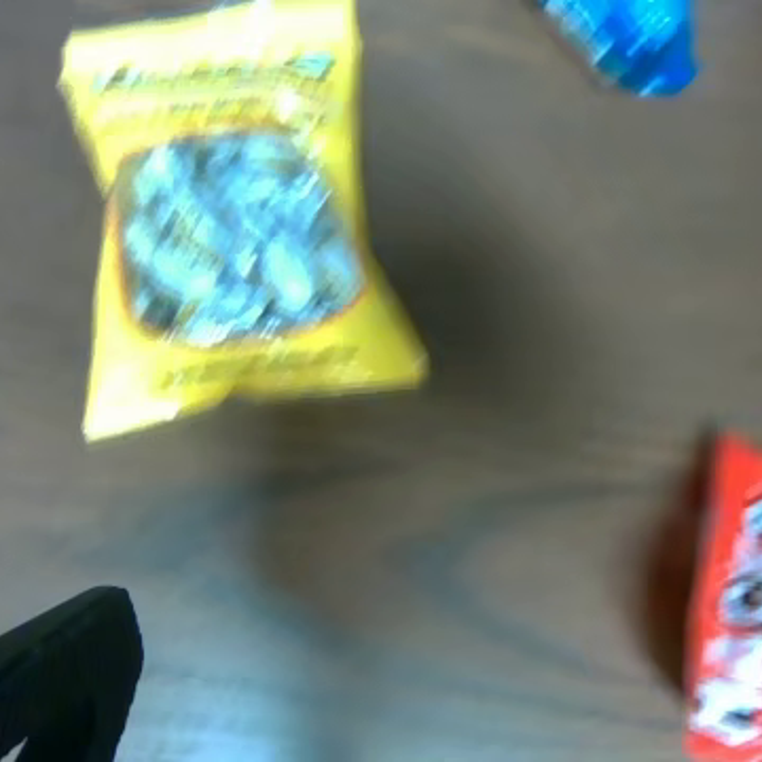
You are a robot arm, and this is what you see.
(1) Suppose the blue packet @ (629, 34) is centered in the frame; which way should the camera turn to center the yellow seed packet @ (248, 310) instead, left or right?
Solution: left
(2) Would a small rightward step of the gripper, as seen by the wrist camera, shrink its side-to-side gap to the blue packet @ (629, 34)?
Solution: yes
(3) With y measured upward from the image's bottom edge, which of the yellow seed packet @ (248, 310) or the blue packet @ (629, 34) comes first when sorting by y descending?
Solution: the blue packet
